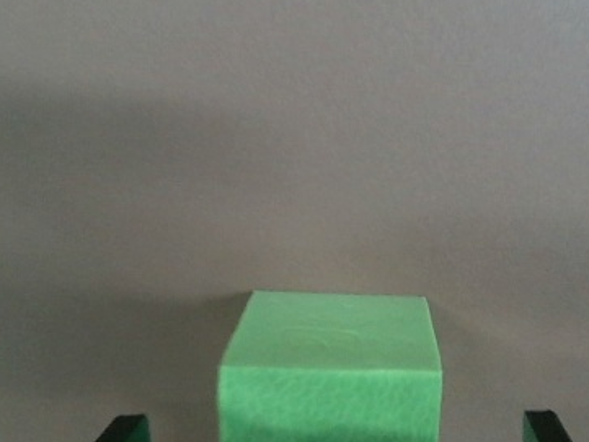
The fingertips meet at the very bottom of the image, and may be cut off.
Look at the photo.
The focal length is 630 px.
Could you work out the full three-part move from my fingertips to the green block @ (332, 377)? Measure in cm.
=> 0.1 cm to the left, 1.6 cm up, 0.9 cm back.
